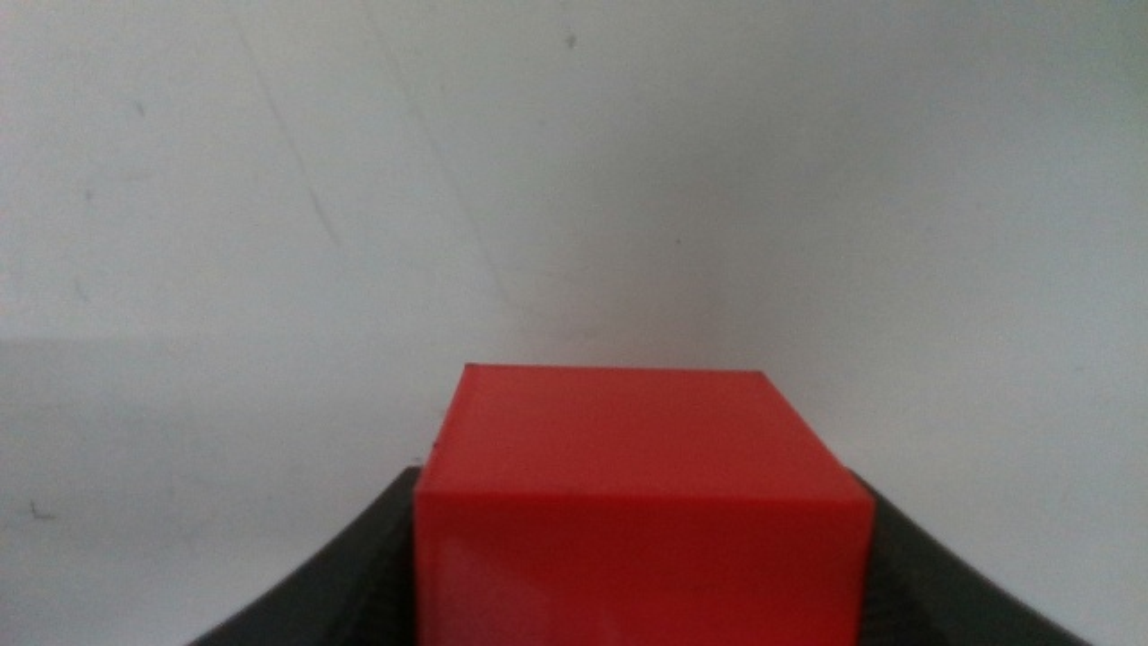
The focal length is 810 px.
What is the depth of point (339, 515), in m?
0.17
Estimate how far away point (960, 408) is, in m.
0.17
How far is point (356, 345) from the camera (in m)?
0.16
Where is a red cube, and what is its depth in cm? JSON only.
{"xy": [643, 514], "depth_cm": 9.5}
